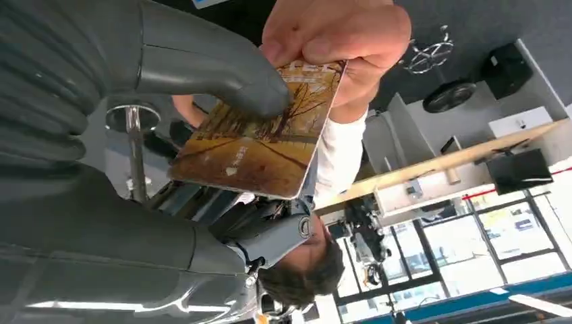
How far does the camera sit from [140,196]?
1765 mm

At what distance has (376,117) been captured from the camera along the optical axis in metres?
2.769
